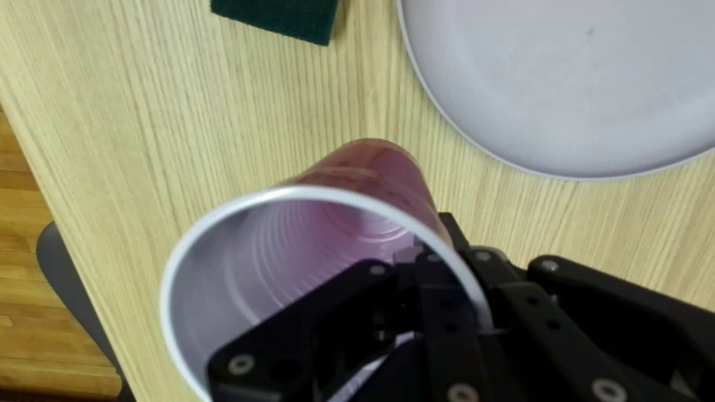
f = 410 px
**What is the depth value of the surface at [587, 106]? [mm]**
267 millimetres

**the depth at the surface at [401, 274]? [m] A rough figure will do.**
0.13 metres

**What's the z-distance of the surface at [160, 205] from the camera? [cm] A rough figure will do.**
32 centimetres

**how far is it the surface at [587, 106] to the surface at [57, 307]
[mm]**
1659 millimetres

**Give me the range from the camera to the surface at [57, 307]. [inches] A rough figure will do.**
54 inches

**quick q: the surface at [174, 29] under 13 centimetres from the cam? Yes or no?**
No

